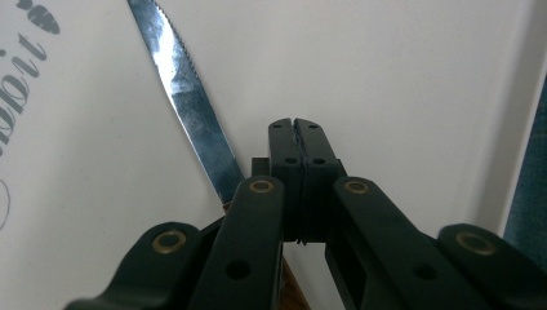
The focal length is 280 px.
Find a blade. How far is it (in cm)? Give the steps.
Location: (183, 87)
Opposite edges: (172, 103), (203, 89)
Apparent size = sqrt((203 - 172)**2 + (103 - 89)**2) = 34 px
Real size ~ 1.4 cm
Distance from the camera = focal length * real size / apparent size = 280 * 1.4 / 34 = 11.5 cm
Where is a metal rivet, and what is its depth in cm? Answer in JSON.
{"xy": [168, 242], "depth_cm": 6.1}
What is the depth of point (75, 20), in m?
0.118
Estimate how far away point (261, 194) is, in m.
0.073
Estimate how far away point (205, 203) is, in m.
0.119
